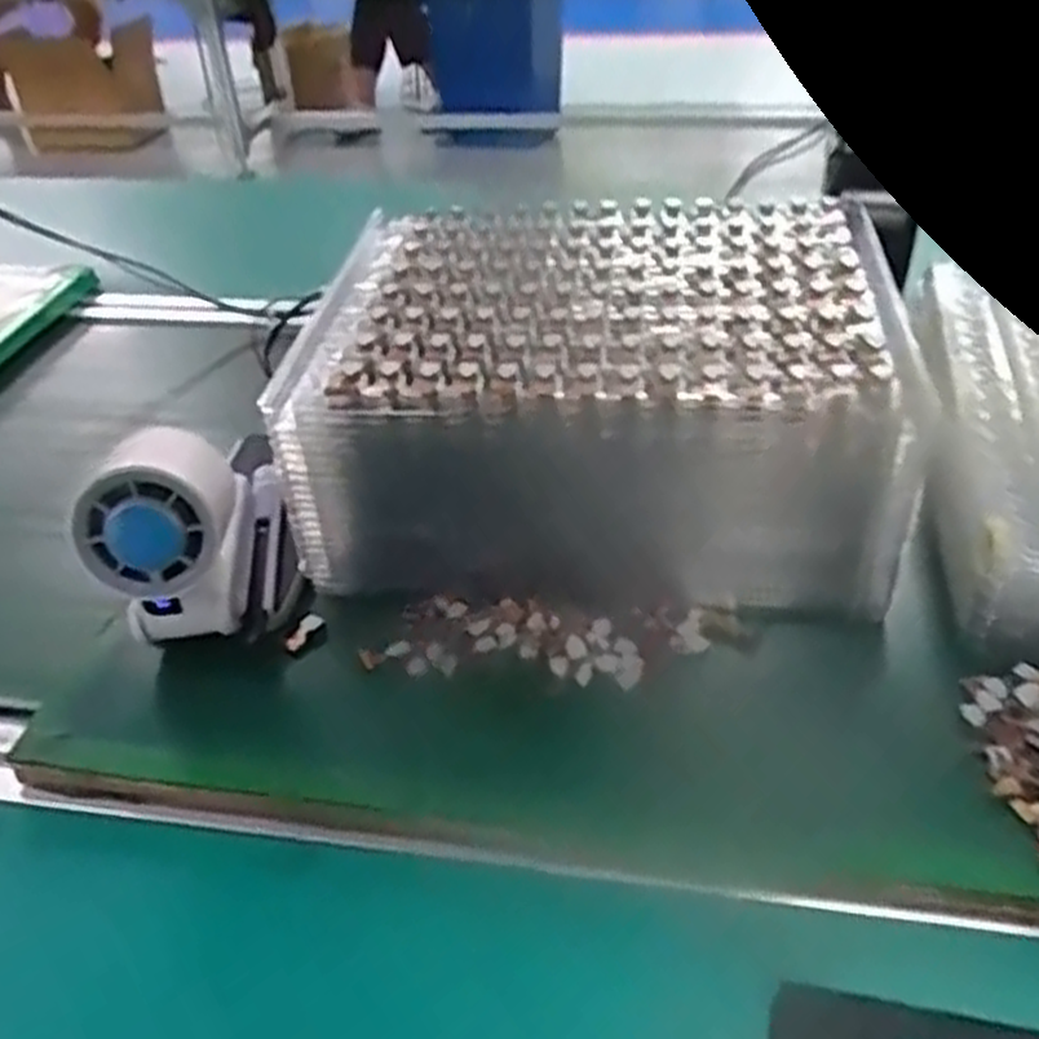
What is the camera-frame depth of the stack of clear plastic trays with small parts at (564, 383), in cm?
52.9
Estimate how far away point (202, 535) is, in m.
0.438
